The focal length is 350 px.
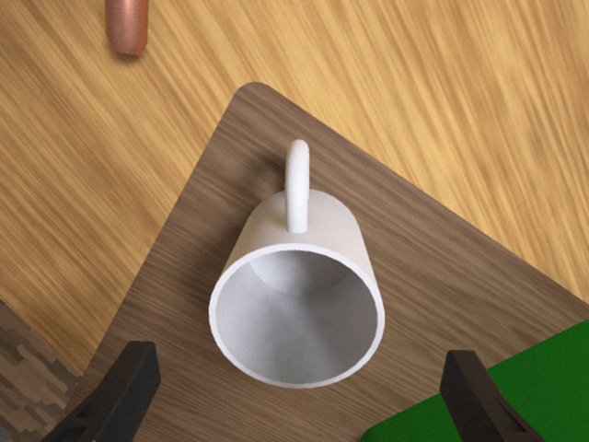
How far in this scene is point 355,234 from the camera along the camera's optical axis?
7.29 inches

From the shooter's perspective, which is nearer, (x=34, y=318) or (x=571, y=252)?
(x=571, y=252)

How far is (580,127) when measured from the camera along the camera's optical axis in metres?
0.196

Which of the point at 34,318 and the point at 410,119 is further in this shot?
the point at 34,318

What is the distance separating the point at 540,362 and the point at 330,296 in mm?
155

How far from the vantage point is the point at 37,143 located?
217 mm

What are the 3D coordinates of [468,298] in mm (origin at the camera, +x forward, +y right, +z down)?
(241, 122, 54)

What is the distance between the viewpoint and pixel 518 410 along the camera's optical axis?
8.95 inches

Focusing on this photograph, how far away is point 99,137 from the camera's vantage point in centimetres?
21.3

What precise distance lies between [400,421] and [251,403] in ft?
0.401

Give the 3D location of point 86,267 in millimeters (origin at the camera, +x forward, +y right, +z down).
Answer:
(249, -149, 33)

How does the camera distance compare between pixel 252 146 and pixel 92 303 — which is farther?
pixel 92 303

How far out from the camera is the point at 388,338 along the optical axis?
25.7 cm

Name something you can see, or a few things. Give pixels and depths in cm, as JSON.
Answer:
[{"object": "mug", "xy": [298, 292], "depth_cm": 24.2}, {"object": "plug", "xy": [127, 25], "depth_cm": 17.2}]

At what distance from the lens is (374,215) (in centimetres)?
22.2

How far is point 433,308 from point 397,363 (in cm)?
5.5

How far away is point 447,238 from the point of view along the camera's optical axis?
0.225 metres

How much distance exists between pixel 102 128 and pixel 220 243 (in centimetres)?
10.1
